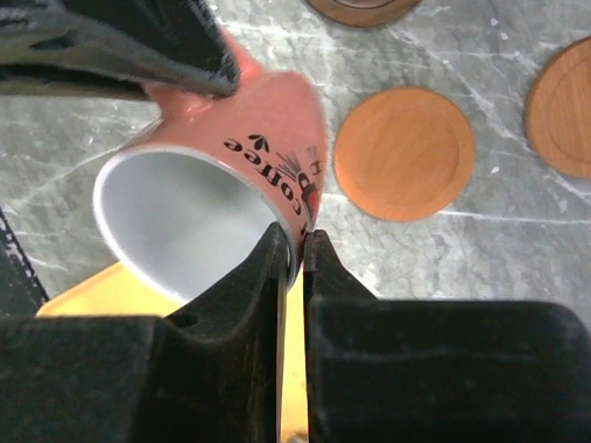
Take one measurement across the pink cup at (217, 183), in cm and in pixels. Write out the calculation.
Physical span ≈ 9.1 cm
Edges: (163, 292), (273, 72)
Span in the image = √((273 − 163)² + (292 − 72)²) = 246 px
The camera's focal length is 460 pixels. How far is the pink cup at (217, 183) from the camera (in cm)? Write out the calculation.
Depth = focal length × physical span / span in the image = 460 × 9.1 / 246 = 17.0 cm
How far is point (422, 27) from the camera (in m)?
0.275
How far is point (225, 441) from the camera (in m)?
0.059
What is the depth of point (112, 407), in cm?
3.0
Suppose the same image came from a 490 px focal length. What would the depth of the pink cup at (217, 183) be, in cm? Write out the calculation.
Depth = focal length × physical span / span in the image = 490 × 9.1 / 246 = 18.1 cm
